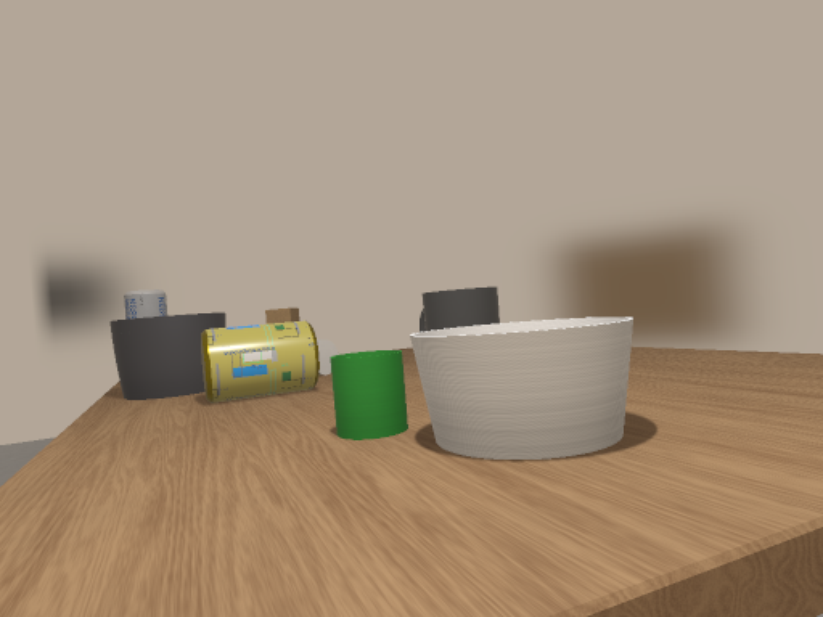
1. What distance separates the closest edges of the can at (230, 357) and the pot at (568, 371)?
23.0 centimetres
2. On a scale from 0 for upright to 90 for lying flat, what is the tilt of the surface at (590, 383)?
9 degrees
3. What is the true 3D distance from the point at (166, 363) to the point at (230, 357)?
13.9 centimetres
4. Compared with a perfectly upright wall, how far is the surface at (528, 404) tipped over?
9 degrees
